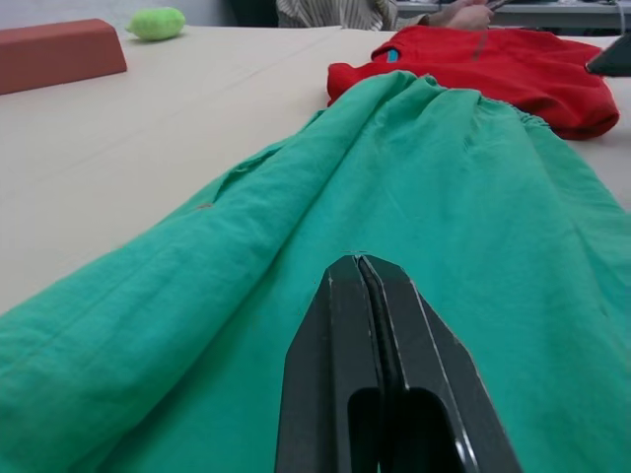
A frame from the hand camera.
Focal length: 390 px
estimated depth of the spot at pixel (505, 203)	14.3 cm.
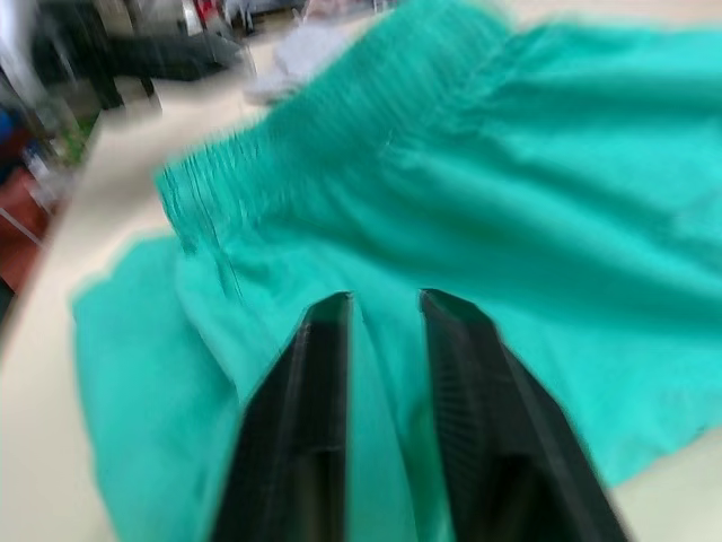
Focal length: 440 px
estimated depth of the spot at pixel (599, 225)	12.0 cm.
